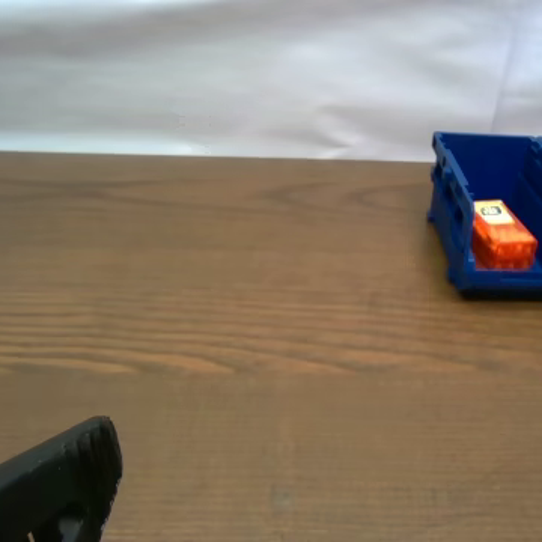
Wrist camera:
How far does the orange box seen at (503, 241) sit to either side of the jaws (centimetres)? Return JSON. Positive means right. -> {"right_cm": 10.3}
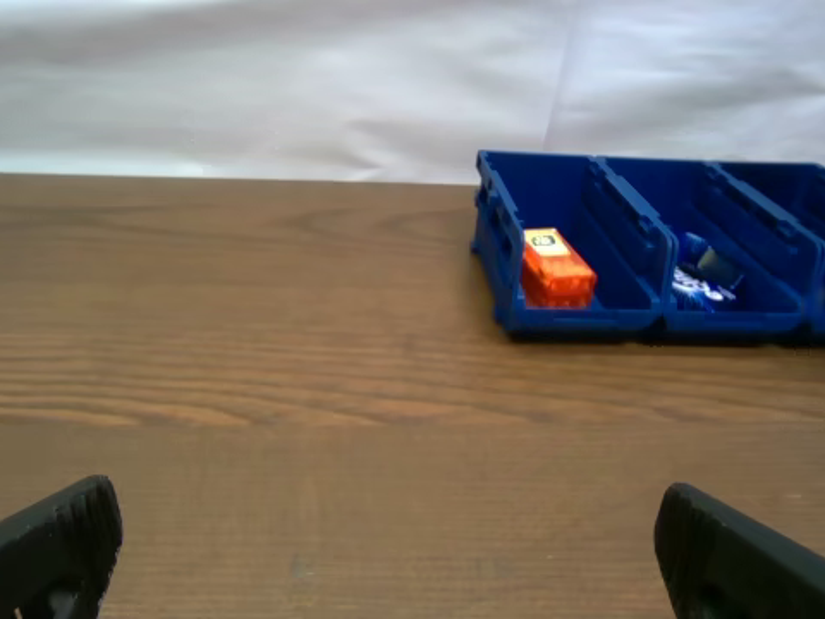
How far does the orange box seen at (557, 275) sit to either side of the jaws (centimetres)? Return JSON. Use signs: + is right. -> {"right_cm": 10.3}
